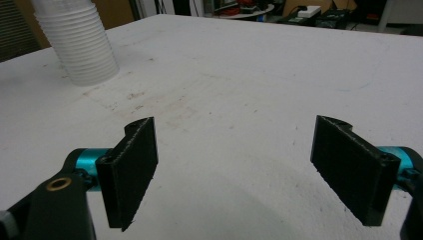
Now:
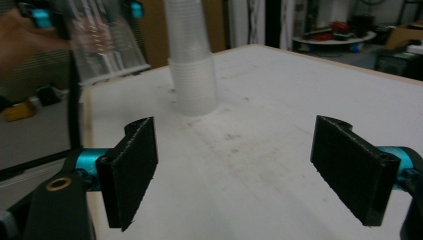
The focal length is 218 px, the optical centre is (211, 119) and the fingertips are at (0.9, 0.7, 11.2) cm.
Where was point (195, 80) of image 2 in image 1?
[78, 39]
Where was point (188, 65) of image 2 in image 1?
[62, 16]
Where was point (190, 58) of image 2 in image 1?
[63, 7]
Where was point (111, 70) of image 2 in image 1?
out of view
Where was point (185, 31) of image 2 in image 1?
out of view
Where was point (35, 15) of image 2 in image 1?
out of view
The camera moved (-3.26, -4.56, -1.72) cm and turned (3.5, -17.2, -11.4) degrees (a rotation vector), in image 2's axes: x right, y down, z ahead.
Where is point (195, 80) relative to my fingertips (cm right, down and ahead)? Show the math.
Same point in image 1: (78, 39)
Lens distortion: small
Without the rotation = (78, 39) rotated by (-3.5, 17.2, 11.4) degrees = (171, 46)
Disparity in y = 46 - 80 = -34 px
Pixels from centre = 46 - 119 = -73 px
Depth = (focal length × move down - pixels from centre × move ahead) / disparity = (218 × (-4.56) - (-73) × (-1.72)) / (-34) = (-994.08 - 125.56) / (-34) = -1119.64 / (-34) = 32.9 cm
Right of the camera = (x - centre x) × depth / focal length = (195 - 211) × 32.9 / 218 = -2.4 cm
Down from the camera = (y - centre y) × depth / focal length = (80 - 119) × 32.9 / 218 = -5.9 cm
Offset = (right, down, depth) - fingertips = (-2.4, -5.9, 32.9) - (0.9, 0.7, 11.2) = (-3.3, -6.6, 21.7) cm
Between the fingers? no
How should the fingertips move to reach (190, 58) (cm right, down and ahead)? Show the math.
Same point in image 1: (63, 7)
Lens distortion: small
Without the rotation = (63, 7) rotated by (-3.5, 17.2, 11.4) degrees = (166, 19)
Disparity in y = 19 - 58 = -39 px
Pixels from centre = 19 - 119 = -100 px
Depth = (focal length × move down - pixels from centre × move ahead) / disparity = (218 × (-4.56) - (-100) × (-1.72)) / (-39) = (-994.08 - 172) / (-39) = -1166.08 / (-39) = 29.9 cm
Right of the camera = (x - centre x) × depth / focal length = (190 - 211) × 29.9 / 218 = -2.9 cm
Down from the camera = (y - centre y) × depth / focal length = (58 - 119) × 29.9 / 218 = -8.4 cm
Offset = (right, down, depth) - fingertips = (-2.9, -8.4, 29.9) - (0.9, 0.7, 11.2) = (-3.8, -9.1, 18.7) cm
Between the fingers? no
